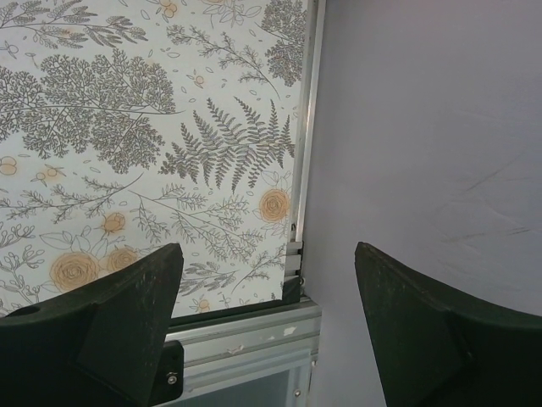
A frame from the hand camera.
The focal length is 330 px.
Give the depth of point (71, 181) relative to the camera. Tell me briefly. Answer: It's about 29.1 cm away.
does the camera sit more than 30 cm from point (302, 64) Answer: Yes
How far is point (81, 41) from me, looking through this camera? Tell me briefly. Answer: Close to 27.5 cm.
Let me know the depth of point (190, 256). Tell me briefly. Answer: It's about 35.9 cm away.
which is deeper point (500, 81) or point (124, 253)
Tell me briefly. Answer: Point (124, 253) is the farther one.
